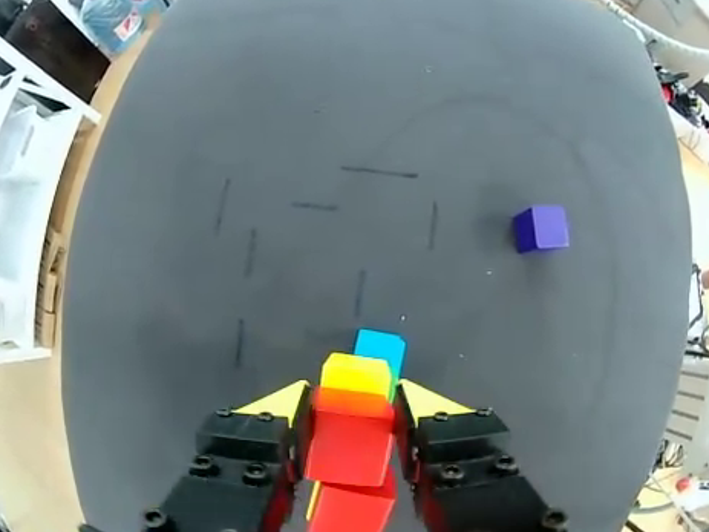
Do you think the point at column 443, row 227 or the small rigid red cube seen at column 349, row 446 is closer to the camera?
the small rigid red cube seen at column 349, row 446
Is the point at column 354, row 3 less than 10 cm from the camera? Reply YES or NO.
NO
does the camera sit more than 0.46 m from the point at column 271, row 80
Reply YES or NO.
NO
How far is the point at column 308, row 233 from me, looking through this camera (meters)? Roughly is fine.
approx. 0.23 m
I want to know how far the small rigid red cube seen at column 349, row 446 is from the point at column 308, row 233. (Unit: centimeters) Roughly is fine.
approx. 16 cm
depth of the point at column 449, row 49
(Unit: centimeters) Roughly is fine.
approx. 25 cm
